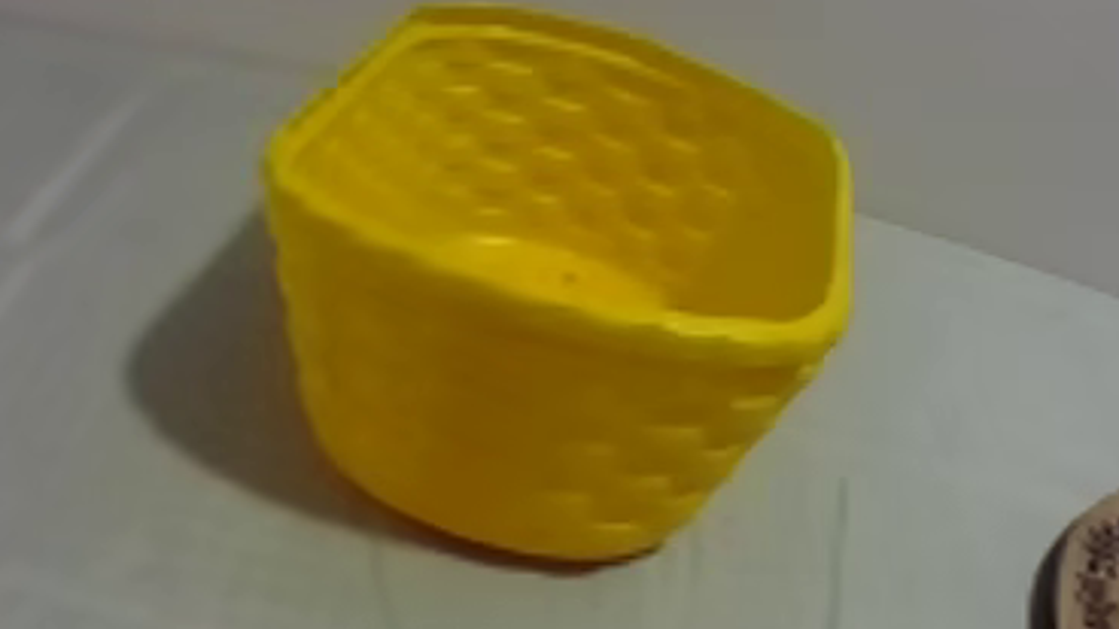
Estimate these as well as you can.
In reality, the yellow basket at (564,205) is 17.6 centimeters wide.
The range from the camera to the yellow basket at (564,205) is 54.6 centimeters.
